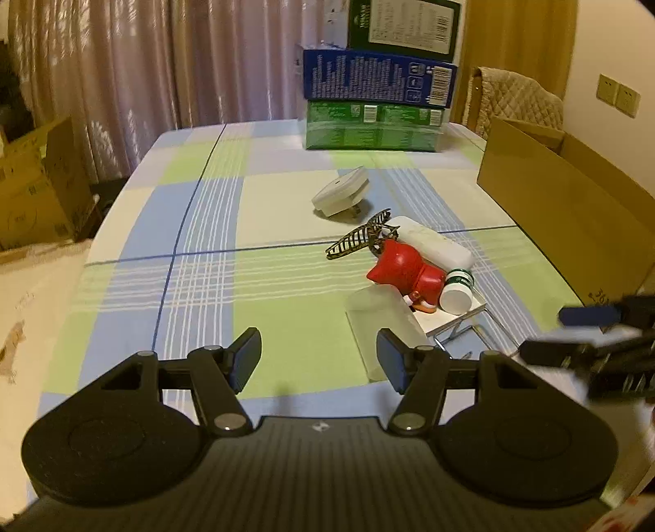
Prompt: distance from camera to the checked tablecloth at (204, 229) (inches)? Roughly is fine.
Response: 14

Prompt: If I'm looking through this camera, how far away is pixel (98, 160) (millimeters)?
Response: 1282

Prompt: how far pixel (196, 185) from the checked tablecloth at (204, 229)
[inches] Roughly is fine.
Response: 5

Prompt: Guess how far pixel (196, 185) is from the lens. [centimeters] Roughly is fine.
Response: 43

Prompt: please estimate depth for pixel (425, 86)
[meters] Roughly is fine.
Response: 0.46

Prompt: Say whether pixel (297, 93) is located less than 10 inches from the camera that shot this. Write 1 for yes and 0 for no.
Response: 0

